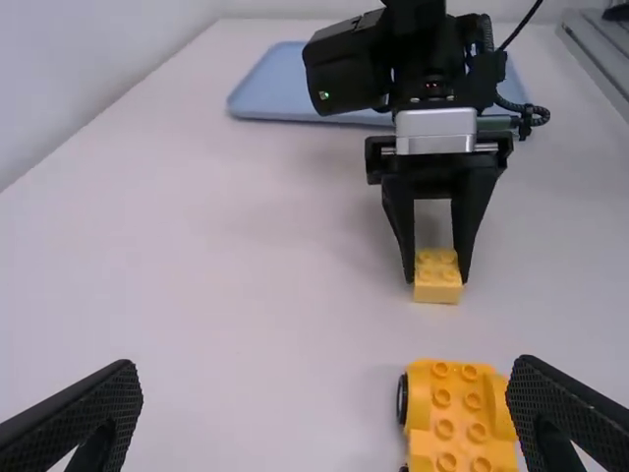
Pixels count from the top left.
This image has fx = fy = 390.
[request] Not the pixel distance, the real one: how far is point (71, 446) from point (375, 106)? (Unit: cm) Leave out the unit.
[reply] 26.8
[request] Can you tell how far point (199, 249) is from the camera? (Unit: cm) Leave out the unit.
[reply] 32.5
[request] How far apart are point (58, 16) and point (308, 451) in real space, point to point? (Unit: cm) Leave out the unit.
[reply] 55.9
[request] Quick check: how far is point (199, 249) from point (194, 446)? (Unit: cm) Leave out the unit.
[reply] 15.9
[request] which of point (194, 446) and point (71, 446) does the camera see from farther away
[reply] point (194, 446)
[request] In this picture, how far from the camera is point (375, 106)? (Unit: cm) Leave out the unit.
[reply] 28.4
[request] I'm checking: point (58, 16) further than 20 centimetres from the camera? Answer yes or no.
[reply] yes
